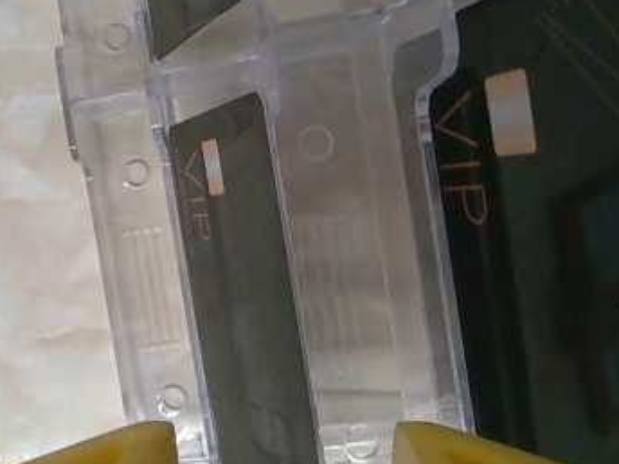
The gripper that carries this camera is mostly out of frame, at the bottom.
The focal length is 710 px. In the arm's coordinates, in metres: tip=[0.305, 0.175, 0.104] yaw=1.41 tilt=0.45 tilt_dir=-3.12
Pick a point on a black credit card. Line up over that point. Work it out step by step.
Black credit card: at (254, 364)
Where the gripper would land: (298, 394)
Offset right in the image ≈ -0.009 m
Offset up in the image ≈ 0.002 m
Image right, in the arm's axes = (cos(yaw), sin(yaw)) = (cos(1.41), sin(1.41)) = (0.160, 0.987)
Image up, in the arm's axes = (-sin(yaw), cos(yaw)) = (-0.987, 0.160)
Move = offset right · image right + offset up · image up = -0.009 · (0.160, 0.987) + 0.002 · (-0.987, 0.160) = (-0.003, -0.009) m
Target = tip + move = (0.305, 0.175) + (-0.003, -0.009) = (0.302, 0.166) m
Length of the move = √((-0.003)² + (-0.009)²) = 0.009 m
Lined up before moving (within 0.02 m)? 0.009 < 0.02, so yes
